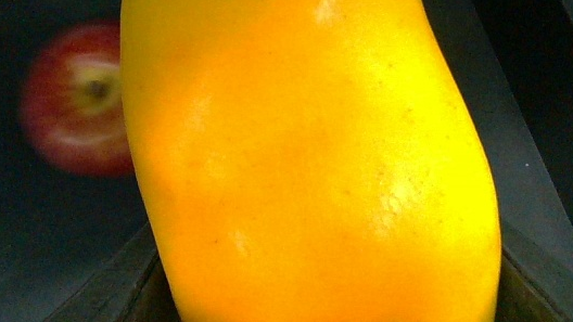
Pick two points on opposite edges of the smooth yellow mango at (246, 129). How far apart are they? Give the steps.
Real size ~ 5.3 cm
Opposite edges: (135, 164), (449, 68)
Size in pixels = sqrt((449 - 135)**2 + (164 - 68)**2) = 328 px
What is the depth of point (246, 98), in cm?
6.3
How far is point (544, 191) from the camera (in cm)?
25.1
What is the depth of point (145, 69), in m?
0.067
